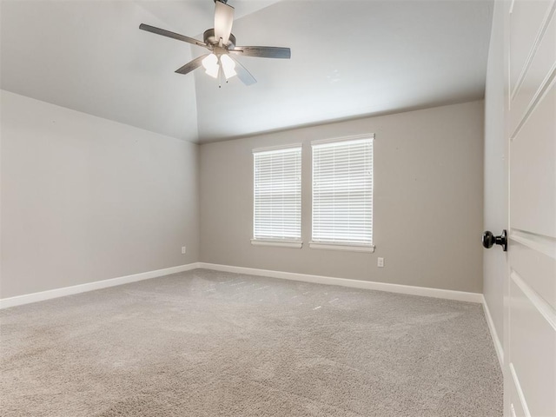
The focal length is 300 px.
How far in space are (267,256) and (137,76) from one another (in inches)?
126

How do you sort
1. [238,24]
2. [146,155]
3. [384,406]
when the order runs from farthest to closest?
[146,155], [238,24], [384,406]

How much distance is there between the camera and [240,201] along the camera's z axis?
542cm

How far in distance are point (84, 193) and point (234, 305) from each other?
2560mm

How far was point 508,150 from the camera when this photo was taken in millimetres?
985

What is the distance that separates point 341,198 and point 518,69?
369 cm

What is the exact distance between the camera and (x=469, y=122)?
3672 mm

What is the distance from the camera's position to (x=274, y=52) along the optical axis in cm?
249

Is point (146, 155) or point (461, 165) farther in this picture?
point (146, 155)

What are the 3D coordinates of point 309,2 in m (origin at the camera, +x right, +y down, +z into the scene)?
(0.28, -1.81, 2.68)

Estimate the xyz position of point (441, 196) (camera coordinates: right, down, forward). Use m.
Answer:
(2.05, -0.15, 3.82)

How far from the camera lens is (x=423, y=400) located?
1715 millimetres

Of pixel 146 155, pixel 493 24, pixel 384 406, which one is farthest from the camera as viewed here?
pixel 146 155

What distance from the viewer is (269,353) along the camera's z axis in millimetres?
2283

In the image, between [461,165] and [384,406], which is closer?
[384,406]

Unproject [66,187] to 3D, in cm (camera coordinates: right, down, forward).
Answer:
(-272, -27, 393)

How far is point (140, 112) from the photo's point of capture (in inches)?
175

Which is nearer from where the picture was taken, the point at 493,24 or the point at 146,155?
the point at 493,24

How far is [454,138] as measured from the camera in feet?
12.3

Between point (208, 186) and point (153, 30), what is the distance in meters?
3.63

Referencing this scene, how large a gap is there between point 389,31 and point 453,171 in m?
1.87

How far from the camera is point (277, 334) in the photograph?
265 cm

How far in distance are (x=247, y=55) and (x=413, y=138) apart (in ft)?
8.21
